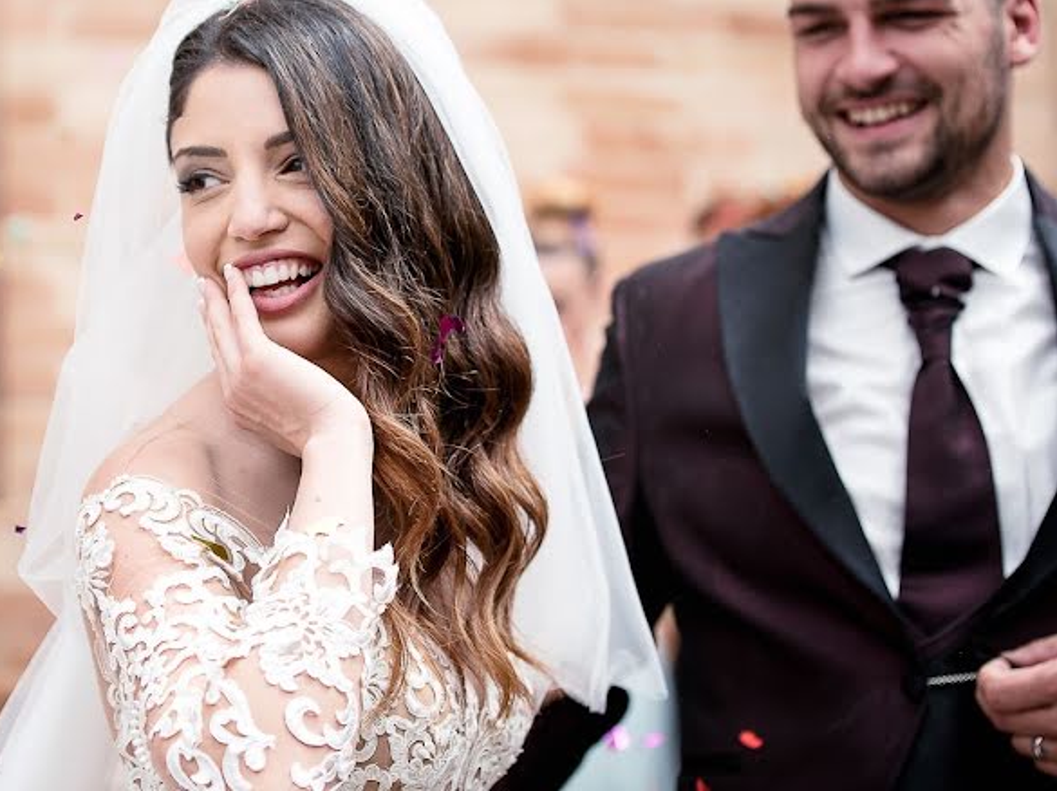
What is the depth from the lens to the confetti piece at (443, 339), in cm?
206.1
